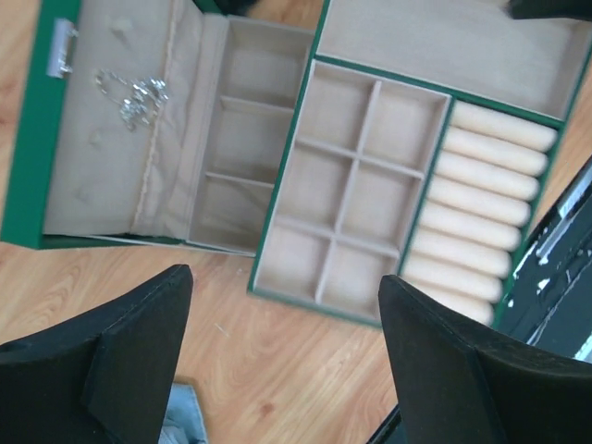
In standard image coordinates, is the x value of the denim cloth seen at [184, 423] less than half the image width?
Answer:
Yes.
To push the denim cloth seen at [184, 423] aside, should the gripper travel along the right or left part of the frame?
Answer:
Left.
